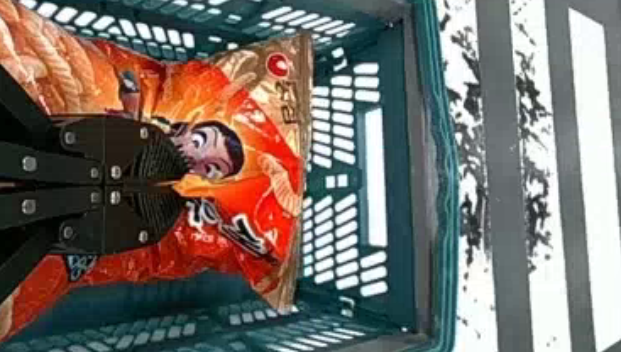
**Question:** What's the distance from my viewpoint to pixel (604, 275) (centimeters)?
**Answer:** 247.5 centimeters

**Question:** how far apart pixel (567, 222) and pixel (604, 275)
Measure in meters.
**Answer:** 0.612 meters

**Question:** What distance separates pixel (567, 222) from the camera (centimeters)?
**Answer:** 224.4 centimeters

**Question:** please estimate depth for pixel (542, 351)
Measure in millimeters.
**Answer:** 1974 millimeters

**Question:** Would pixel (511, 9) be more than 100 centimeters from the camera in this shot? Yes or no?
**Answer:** yes

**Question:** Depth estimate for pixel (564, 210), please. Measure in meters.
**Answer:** 2.228 meters

